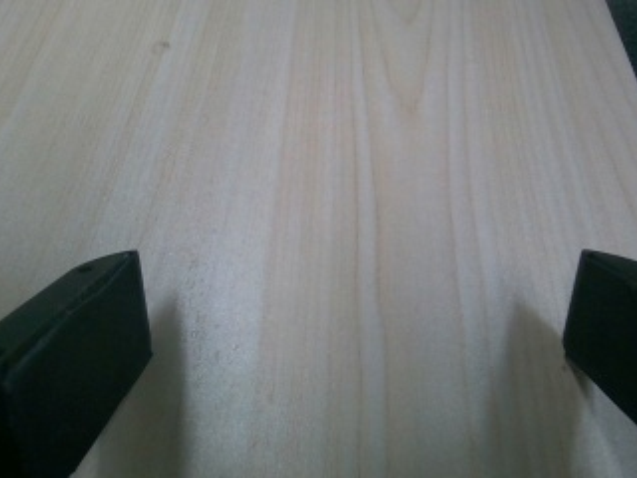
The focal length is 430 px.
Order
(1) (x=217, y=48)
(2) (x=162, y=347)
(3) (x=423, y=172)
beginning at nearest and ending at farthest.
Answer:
1. (2) (x=162, y=347)
2. (3) (x=423, y=172)
3. (1) (x=217, y=48)

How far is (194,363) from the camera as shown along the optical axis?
0.094 metres

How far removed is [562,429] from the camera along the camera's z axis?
0.295ft

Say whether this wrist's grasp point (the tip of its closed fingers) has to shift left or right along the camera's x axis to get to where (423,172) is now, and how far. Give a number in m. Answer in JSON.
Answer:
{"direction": "right", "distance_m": 0.020}

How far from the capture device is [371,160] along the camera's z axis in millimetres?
120

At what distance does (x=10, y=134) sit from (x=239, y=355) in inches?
3.70

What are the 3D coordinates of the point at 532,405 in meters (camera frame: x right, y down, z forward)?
(0.045, 0.035, 0.092)

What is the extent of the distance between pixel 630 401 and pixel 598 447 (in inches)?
1.03

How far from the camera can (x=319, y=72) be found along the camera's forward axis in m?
0.135

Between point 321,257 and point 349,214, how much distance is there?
14mm

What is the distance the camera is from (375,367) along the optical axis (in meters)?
0.094

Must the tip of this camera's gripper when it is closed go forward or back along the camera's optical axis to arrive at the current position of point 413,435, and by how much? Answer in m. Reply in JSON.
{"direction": "back", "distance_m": 0.024}

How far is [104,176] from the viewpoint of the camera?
0.115 meters

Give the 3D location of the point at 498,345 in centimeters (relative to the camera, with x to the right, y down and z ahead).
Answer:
(4.1, 2.4, 9.8)

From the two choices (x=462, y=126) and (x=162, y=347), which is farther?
(x=462, y=126)

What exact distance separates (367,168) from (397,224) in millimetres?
19

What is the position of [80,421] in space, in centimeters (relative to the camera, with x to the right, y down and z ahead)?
(-3.5, 2.7, 6.3)

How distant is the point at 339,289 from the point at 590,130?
0.090m

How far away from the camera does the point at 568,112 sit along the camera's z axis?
13.0cm

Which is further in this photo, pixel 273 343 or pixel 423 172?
pixel 423 172

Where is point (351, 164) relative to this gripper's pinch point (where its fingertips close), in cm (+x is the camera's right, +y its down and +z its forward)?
(0.0, -2.7, 0.7)

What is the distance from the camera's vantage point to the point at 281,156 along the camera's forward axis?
120mm

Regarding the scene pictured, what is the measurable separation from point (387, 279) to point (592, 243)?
0.054m

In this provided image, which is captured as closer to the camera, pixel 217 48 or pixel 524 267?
pixel 524 267

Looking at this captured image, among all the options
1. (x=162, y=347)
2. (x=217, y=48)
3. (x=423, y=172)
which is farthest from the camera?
(x=217, y=48)

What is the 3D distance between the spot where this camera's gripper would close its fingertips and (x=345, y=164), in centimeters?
2.8

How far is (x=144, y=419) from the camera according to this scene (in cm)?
8.8
